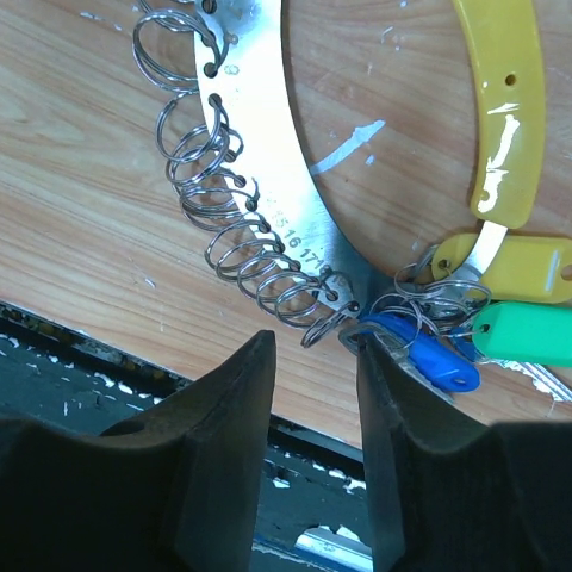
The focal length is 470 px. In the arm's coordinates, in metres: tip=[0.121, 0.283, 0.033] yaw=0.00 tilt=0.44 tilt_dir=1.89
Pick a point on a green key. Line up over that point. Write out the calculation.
Green key: at (543, 334)
Spot straight below the gripper: (324, 315)
Gap right in the picture ~ 0.074 m
Gap up in the picture ~ 0.001 m
Picture right, in the arm's axes = (cos(yaw), sin(yaw)) = (cos(0.00), sin(0.00)) = (1.000, 0.000)
Picture up, in the arm's axes = (-sin(yaw), cos(yaw)) = (0.000, 1.000)
Move = gap right * picture right + gap up * picture up = 0.074 * (1.000, 0.000) + 0.001 * (0.000, 1.000) = (0.074, 0.001) m
Goal = tip + move = (0.121, 0.283) + (0.074, 0.001) = (0.195, 0.284) m
Distance to move = sqrt(0.074**2 + 0.001**2) = 0.074 m
Lined up to begin with (within 0.02 m)? 0.074 >= 0.02, so no
